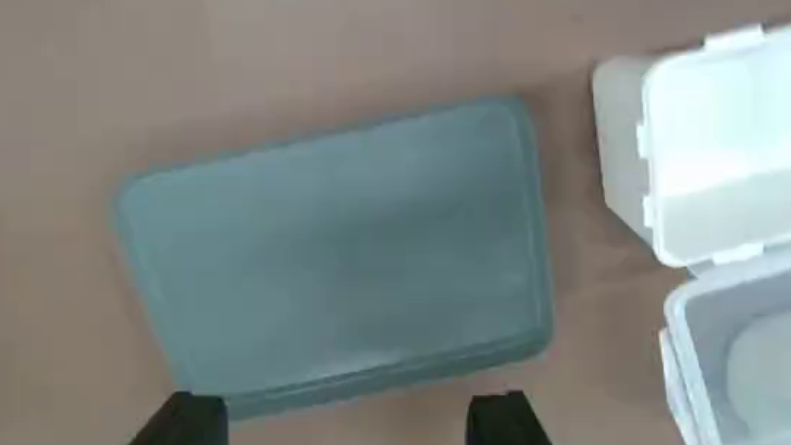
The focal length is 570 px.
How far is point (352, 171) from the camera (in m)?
0.467
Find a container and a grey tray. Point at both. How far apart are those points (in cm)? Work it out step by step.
Container: at (725, 135), depth ≈ 47.9 cm
Grey tray: at (364, 259), depth ≈ 49.4 cm
Gap in the image plane ≈ 32.7 cm
Depth gap = 49.4 - 47.9 = 1.5 cm
Distance = √(gap in the image plane² + depth gap²) = √(32.7² + 1.5²) = 32.7 cm
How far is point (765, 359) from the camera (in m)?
0.511
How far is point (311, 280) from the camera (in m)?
0.497
